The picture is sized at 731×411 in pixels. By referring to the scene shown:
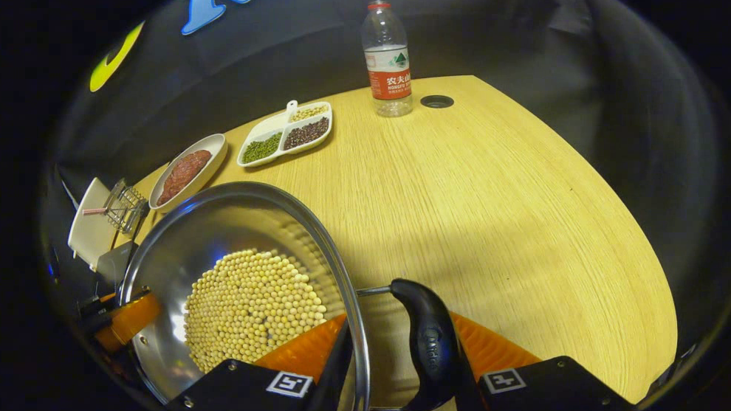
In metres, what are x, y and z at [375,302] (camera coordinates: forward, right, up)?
(0.161, 0.006, -0.081)

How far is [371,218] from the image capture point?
214 mm

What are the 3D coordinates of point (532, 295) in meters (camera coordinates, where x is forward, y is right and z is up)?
(0.129, 0.119, -0.073)

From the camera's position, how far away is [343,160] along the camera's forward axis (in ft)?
0.936

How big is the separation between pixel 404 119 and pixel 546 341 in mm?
338

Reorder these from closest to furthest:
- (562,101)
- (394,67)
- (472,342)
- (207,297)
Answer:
1. (472,342)
2. (207,297)
3. (394,67)
4. (562,101)

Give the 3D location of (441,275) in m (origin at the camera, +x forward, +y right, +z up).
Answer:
(0.161, 0.055, -0.059)

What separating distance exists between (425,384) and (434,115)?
13.66 inches

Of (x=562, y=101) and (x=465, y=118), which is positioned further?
(x=562, y=101)

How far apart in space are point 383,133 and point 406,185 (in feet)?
0.388

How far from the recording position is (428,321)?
97mm

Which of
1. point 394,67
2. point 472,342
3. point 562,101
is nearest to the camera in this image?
point 472,342

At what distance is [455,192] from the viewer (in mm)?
211

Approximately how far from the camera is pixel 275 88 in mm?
424

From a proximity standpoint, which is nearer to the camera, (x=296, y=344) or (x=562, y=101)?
(x=296, y=344)

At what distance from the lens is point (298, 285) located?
0.557 feet

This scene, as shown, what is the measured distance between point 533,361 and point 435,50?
21.11 inches

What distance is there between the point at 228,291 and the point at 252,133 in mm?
326

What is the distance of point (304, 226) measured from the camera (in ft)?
0.453

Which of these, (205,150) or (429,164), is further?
(205,150)

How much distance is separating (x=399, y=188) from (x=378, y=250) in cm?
7.7

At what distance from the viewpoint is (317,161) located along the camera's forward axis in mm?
298

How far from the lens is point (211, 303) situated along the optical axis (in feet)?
0.573
